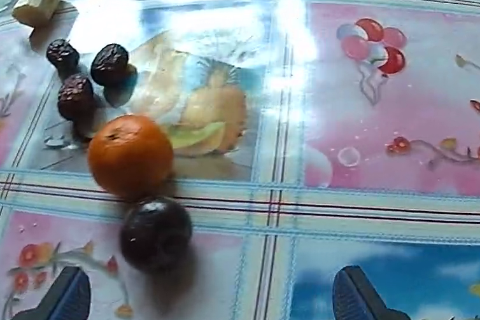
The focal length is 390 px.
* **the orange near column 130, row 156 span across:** 34 millimeters
